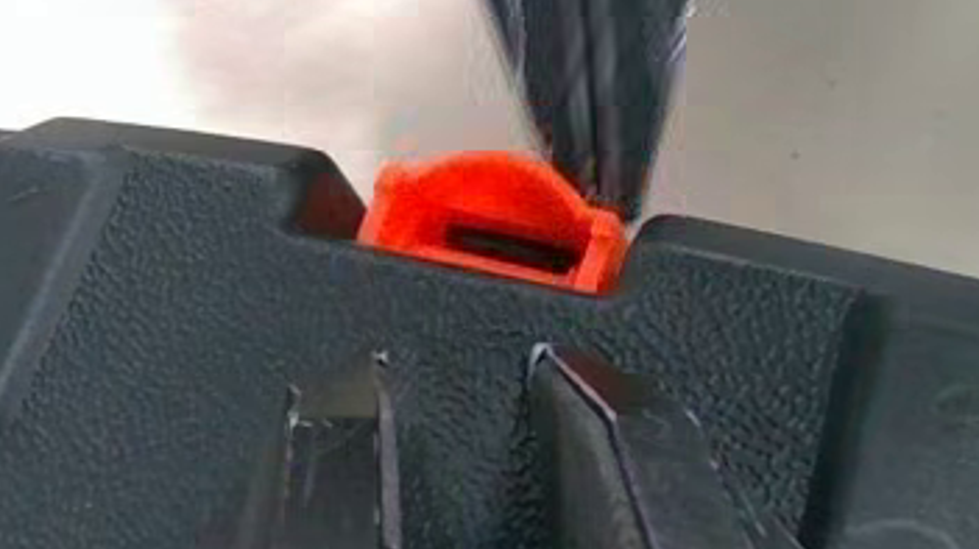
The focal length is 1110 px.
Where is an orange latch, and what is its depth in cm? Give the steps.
Pixel: (492, 218)
Opposite edges: (374, 188), (626, 238)
Size in pixels = √((626 - 374)² + (238 - 188)²) = 257 px
True size ≈ 2.9 cm
Depth = focal length · true size / size in pixels = 1110 · 2.9 / 257 = 12.5 cm
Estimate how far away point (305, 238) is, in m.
0.120
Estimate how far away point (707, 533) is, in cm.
7.1
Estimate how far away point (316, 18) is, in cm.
20.0
